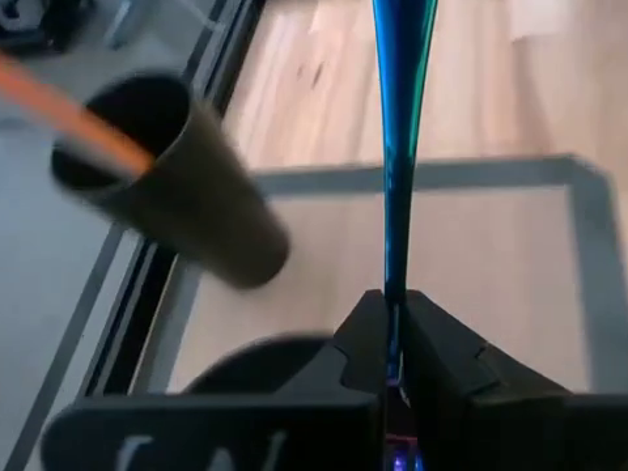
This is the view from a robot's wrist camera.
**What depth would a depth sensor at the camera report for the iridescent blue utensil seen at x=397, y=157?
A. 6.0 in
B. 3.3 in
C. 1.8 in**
B. 3.3 in

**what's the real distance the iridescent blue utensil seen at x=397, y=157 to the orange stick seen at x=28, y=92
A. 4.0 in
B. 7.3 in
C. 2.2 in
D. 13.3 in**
A. 4.0 in

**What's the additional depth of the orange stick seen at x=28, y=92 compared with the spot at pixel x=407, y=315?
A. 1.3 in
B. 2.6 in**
A. 1.3 in

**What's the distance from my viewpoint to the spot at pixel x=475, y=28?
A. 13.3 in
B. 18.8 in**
A. 13.3 in

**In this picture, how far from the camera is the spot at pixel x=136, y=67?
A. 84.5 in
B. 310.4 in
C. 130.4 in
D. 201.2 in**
A. 84.5 in

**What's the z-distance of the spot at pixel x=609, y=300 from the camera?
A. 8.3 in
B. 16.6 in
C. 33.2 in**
A. 8.3 in

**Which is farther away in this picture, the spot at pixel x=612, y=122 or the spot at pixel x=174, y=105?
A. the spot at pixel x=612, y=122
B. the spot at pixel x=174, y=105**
A. the spot at pixel x=612, y=122

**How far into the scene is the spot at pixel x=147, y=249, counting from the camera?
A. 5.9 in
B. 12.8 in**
B. 12.8 in

